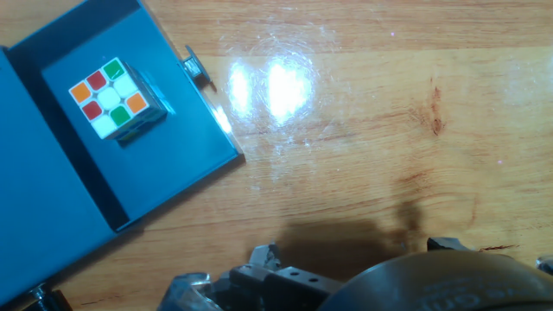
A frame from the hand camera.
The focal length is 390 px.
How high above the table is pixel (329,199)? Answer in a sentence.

Its height is 0.000 m.

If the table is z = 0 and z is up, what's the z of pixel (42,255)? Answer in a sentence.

It's 0.067 m up.

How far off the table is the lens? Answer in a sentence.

It's 0.426 m up.

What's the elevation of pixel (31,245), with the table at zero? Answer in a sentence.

Its height is 0.067 m.

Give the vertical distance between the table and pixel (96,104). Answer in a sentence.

It's 0.064 m up.

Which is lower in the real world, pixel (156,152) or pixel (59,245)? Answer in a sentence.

Pixel (156,152) is lower.

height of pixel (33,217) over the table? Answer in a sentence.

It's 0.068 m up.

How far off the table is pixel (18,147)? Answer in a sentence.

Its height is 0.072 m.

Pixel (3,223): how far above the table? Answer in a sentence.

It's 0.066 m up.

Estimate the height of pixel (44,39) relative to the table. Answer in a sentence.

Its height is 0.045 m.

